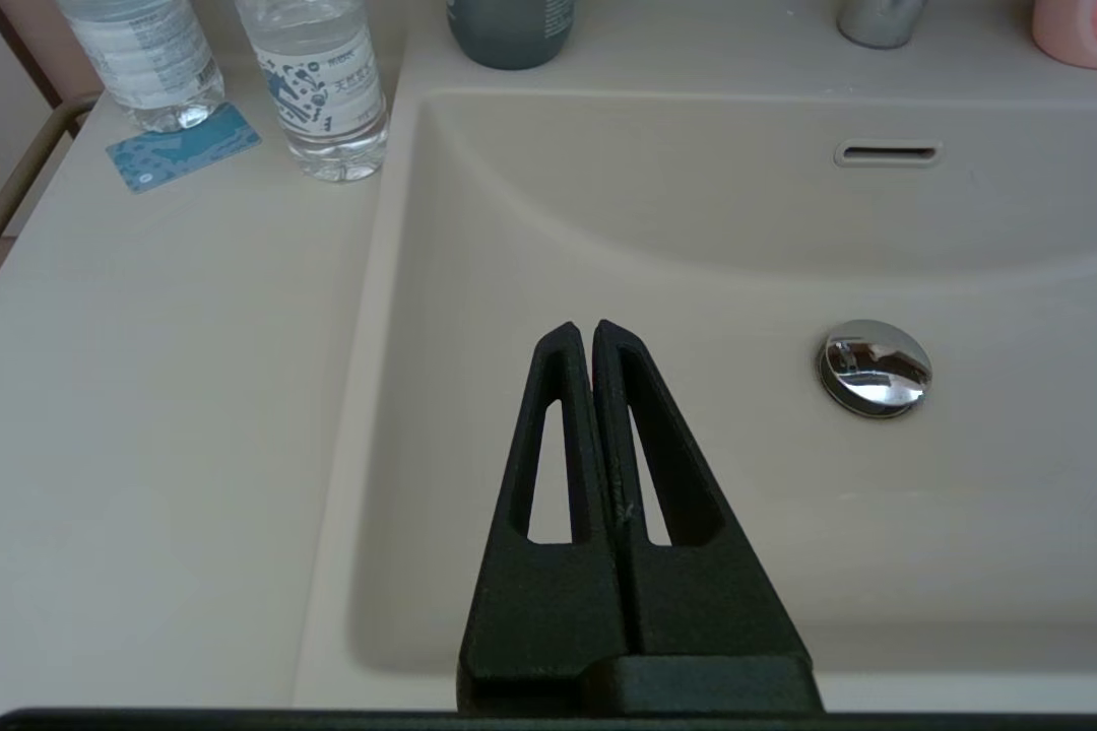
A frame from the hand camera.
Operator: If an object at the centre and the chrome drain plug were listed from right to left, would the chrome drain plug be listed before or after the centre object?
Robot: Before
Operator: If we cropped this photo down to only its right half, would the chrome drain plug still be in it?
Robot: Yes
